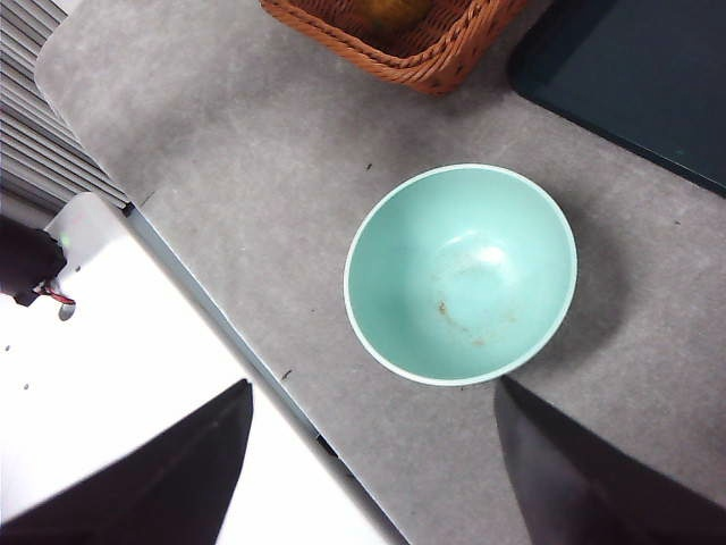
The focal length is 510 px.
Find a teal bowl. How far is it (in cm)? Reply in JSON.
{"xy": [462, 261], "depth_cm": 31.6}
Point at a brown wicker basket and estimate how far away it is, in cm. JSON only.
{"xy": [432, 57], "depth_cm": 30.4}
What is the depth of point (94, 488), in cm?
7.7
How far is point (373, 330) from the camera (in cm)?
27.9
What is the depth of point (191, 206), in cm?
42.9
